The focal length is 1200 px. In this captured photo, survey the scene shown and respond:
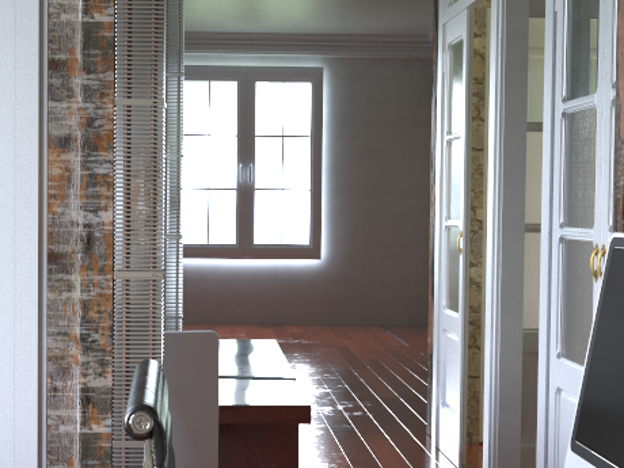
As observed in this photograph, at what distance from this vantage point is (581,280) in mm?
4010

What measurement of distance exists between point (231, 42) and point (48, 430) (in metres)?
9.86

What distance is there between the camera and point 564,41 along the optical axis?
13.8ft

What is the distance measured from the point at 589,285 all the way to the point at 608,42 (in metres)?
0.78

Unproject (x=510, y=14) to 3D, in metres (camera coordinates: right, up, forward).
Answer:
(0.82, 0.91, 5.06)

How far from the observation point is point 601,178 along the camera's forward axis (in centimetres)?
378

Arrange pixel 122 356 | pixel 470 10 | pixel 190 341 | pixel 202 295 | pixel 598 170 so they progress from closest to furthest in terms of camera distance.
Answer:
pixel 122 356, pixel 190 341, pixel 598 170, pixel 470 10, pixel 202 295

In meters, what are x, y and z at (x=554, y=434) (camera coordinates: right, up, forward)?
(0.84, -0.70, 4.24)

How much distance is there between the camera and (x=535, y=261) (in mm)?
5213

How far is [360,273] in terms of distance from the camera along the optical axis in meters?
12.6

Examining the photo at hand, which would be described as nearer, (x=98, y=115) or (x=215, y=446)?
(x=98, y=115)

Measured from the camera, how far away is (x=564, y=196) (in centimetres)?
420

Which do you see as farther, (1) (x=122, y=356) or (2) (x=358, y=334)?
(2) (x=358, y=334)

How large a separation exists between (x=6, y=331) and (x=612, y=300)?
5.04ft

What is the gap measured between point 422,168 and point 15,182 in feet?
33.0

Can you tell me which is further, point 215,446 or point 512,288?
point 512,288

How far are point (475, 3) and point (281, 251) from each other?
704 centimetres

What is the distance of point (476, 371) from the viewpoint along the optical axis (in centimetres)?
640

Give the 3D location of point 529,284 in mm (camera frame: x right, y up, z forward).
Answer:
(932, -216, 5214)

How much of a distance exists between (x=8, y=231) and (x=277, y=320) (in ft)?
32.3

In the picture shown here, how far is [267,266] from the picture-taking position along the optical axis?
12.5 metres

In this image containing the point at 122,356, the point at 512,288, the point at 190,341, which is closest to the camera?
the point at 122,356

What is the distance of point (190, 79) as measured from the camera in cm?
1228
